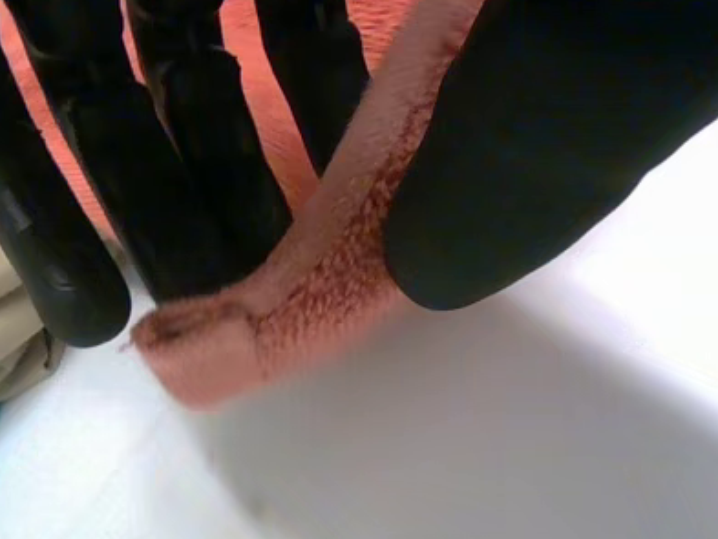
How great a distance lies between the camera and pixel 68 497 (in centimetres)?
21.5

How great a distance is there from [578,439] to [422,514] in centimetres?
3.8

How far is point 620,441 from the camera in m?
0.158

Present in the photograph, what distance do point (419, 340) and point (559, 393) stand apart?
3.8cm

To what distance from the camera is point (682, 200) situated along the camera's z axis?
0.596ft

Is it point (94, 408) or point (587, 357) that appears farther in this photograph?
point (94, 408)

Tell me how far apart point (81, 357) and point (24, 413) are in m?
0.030

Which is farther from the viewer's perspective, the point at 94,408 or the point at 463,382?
the point at 94,408

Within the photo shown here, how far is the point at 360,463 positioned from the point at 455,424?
26 mm

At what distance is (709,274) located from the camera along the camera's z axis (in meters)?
0.171

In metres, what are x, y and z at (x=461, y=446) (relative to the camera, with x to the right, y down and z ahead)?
(0.024, 0.042, 0.170)

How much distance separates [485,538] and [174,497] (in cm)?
9.0

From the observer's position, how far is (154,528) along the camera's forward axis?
194 millimetres

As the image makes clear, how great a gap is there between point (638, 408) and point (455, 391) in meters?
0.040

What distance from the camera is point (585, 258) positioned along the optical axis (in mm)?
182

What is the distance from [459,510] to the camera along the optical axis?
162 mm

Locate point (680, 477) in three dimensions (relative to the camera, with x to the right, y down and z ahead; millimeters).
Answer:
(66, 43, 152)

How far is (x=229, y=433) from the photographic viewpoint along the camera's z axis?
7.91 inches

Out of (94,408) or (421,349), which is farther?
(94,408)

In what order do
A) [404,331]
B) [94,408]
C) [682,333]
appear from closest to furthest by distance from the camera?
1. [682,333]
2. [404,331]
3. [94,408]

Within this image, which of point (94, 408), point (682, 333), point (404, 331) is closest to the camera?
point (682, 333)

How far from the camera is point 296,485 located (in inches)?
7.19

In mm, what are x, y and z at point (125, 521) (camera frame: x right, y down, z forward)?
(-69, 74, 200)
